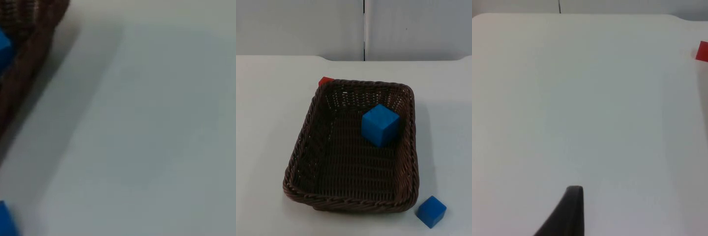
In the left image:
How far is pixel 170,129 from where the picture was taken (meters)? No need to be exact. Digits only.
0.50
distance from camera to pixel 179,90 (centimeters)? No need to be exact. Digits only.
54
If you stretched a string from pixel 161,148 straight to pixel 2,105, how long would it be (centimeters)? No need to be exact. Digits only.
14
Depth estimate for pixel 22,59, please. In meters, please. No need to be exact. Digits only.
0.49
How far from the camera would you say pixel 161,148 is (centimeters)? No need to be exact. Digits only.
49
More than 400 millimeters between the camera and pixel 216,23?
yes
